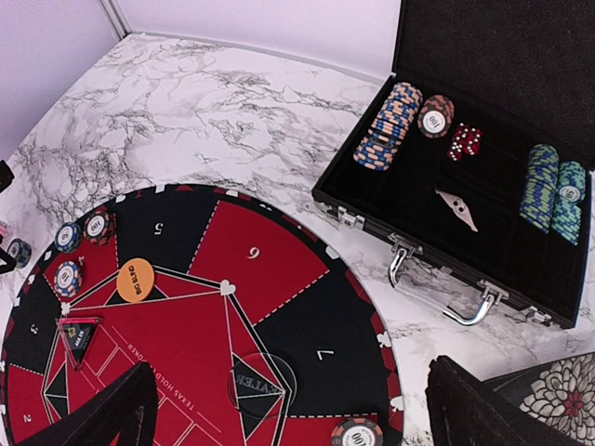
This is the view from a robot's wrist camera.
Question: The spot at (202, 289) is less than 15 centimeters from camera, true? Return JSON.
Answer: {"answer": false}

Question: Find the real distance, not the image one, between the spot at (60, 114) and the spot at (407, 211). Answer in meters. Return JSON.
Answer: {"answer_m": 0.620}

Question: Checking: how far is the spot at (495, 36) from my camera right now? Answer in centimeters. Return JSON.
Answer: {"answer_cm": 24.9}

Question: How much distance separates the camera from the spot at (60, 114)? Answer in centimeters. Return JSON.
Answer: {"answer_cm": 48.8}

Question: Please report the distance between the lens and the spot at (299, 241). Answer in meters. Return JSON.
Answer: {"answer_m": 0.315}

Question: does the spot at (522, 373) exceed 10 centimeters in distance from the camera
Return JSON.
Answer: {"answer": true}

